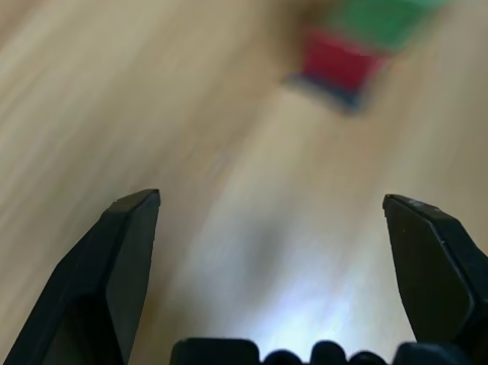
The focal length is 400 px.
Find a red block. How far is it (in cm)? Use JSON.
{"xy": [340, 63], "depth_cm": 21.2}
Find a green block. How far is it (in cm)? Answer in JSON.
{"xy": [378, 12], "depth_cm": 17.7}
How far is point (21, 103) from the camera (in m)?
0.206
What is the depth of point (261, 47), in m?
0.236
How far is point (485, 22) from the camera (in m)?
0.269
